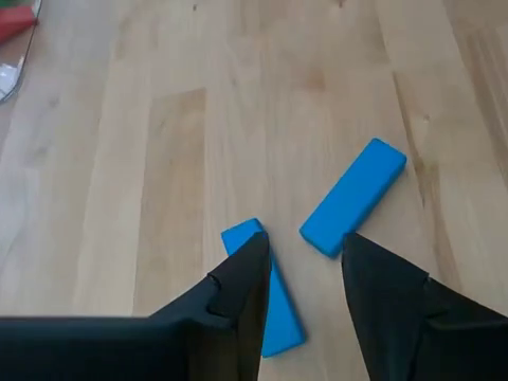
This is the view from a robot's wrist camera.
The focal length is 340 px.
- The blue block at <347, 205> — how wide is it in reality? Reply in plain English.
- It measures about 25 millimeters.
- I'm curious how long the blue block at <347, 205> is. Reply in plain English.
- Roughly 76 millimeters at its longest.
